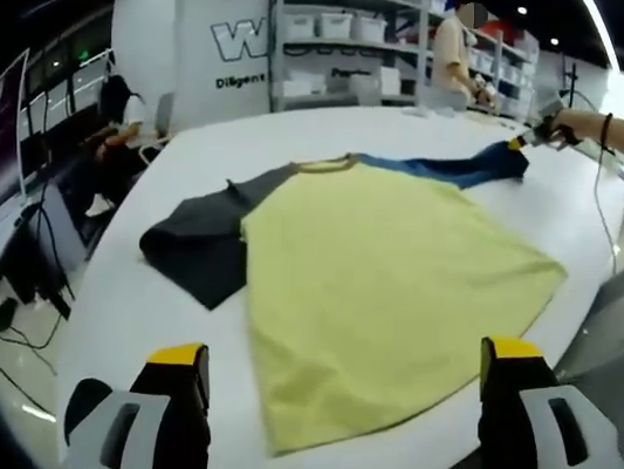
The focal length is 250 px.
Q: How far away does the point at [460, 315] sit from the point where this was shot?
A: Around 7.3 in.
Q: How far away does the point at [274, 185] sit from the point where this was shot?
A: Around 15.8 in.
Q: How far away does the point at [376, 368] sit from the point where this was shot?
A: Around 6.3 in.
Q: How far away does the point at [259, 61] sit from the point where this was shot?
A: Around 83.7 in.
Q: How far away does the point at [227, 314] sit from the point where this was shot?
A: Around 8.3 in.
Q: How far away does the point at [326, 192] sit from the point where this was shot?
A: Around 14.7 in.
